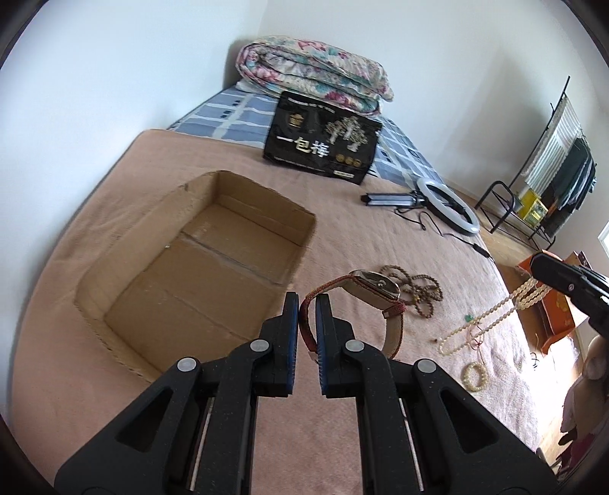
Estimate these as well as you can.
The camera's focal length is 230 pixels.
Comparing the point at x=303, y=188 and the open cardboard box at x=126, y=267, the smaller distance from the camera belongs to the open cardboard box at x=126, y=267.
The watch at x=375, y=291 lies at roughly 4.8 in from the camera.
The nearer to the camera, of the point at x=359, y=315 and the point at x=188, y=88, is the point at x=359, y=315.
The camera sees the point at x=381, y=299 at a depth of 4.8 in.
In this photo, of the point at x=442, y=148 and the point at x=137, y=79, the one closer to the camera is the point at x=137, y=79.
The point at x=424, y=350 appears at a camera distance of 10.9 in.
